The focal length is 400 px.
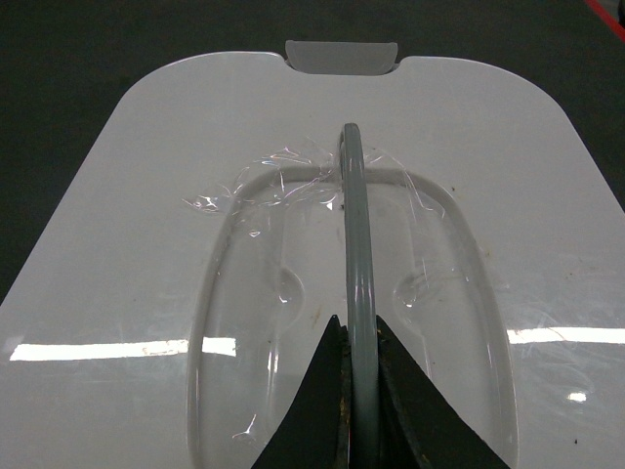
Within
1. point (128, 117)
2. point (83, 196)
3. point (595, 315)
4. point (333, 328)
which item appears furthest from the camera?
point (128, 117)

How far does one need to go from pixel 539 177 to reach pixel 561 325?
0.072m

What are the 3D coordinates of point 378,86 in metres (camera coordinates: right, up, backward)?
(0.031, 0.082, -0.203)

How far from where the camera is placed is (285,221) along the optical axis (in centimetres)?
15.3

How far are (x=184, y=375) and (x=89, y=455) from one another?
1.19 inches

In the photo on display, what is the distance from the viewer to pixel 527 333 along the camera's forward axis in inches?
4.99

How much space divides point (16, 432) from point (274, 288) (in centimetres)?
8.2

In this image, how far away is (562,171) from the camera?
6.82 inches

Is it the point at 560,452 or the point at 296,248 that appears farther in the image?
the point at 296,248

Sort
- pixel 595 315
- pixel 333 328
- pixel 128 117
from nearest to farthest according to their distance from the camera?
pixel 333 328, pixel 595 315, pixel 128 117

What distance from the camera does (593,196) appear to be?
16.5cm

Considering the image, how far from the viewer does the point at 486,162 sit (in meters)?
0.174

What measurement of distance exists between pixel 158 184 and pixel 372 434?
0.133 m

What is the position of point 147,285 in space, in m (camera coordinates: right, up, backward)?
(-0.059, -0.014, -0.135)

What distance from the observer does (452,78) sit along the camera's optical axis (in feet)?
0.689

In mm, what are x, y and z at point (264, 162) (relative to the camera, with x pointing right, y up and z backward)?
(-24, 36, -171)

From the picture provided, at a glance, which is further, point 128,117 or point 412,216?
point 128,117

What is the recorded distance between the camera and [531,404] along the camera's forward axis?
114 millimetres

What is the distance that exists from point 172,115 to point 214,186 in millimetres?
54

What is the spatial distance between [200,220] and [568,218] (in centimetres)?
14.6

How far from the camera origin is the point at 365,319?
85 mm

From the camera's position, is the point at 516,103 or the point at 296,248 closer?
the point at 296,248

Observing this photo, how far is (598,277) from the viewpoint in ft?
0.460
